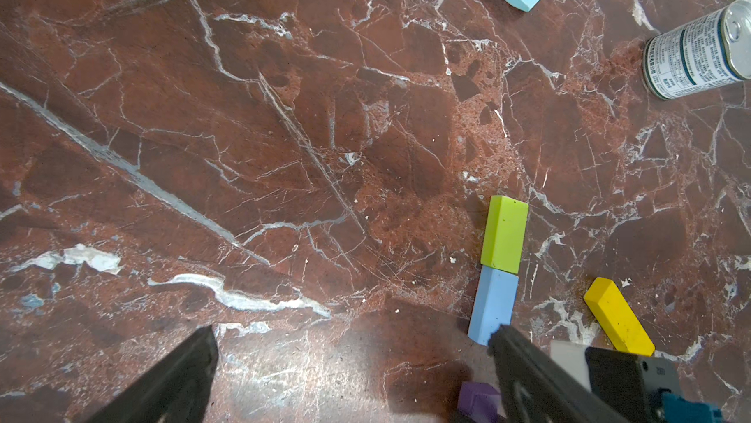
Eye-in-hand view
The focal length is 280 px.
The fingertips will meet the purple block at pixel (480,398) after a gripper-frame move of 101 mm to the right, 155 mm down and 62 mm forward.
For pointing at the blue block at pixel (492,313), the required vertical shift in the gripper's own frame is down.
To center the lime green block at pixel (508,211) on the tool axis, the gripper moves 137 mm to the right and 43 mm down.
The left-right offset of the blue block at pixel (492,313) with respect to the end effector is 117 mm to the right.
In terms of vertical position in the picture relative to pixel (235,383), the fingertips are further up.
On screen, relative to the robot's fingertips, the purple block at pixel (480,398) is lower.
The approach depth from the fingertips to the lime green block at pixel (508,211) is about 146 mm.
